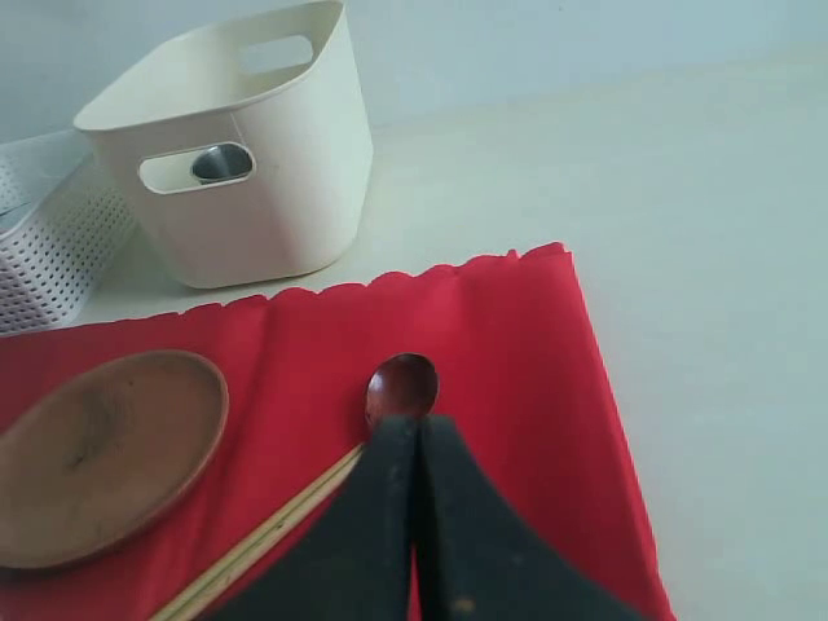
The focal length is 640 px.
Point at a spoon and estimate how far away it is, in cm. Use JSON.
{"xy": [404, 387], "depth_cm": 35.6}
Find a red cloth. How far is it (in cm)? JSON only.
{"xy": [501, 322], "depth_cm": 38.4}
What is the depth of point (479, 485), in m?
0.090
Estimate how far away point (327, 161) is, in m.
0.459
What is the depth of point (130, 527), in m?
0.318
